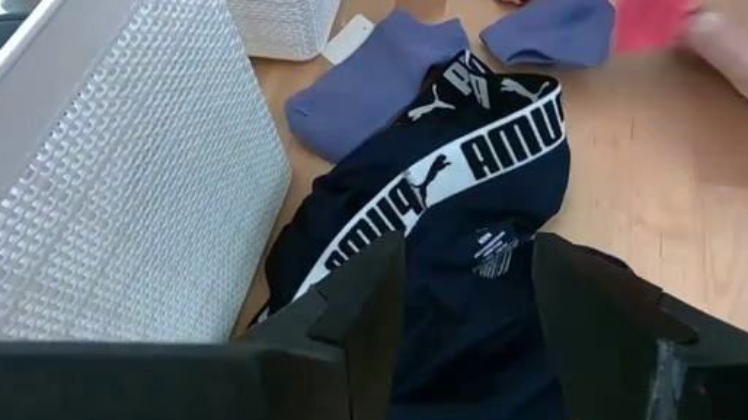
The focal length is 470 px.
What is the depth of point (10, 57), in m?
0.12
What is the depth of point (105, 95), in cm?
15.3
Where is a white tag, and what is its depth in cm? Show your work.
Location: (348, 39)
Opposite edges: (329, 59), (367, 21)
Span in pixels = √((367 - 329)² + (59 - 21)²) = 54 px
Physical span ≈ 4.8 cm
Distance = focal length × physical span / span in pixels = 470 × 4.8 / 54 = 41.8 cm
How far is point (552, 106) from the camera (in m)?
0.27
